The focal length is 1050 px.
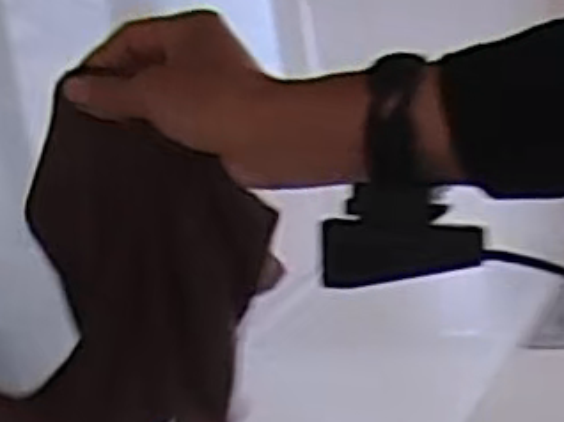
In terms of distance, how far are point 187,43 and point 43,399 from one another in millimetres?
191

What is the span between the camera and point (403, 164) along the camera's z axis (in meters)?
0.437

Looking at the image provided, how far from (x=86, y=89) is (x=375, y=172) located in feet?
0.511

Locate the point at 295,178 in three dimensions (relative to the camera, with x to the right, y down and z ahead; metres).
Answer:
(0.006, -0.015, 0.476)

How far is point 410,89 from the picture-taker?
43.5cm

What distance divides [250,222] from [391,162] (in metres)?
0.090

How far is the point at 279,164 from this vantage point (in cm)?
47.0

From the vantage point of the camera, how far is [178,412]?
1.782 feet

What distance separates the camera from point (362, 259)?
434mm

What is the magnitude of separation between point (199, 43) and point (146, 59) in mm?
29

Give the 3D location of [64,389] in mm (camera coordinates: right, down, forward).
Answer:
(-108, 90, 538)

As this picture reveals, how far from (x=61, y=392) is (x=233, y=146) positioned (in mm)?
164

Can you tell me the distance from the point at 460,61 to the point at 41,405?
27.1cm

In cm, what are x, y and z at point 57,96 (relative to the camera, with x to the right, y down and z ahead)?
(-10.7, -5.4, 52.0)

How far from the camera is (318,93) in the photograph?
0.456 m

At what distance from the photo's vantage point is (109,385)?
1.765ft

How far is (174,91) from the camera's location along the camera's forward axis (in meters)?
0.471

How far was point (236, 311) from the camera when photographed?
20.48 inches
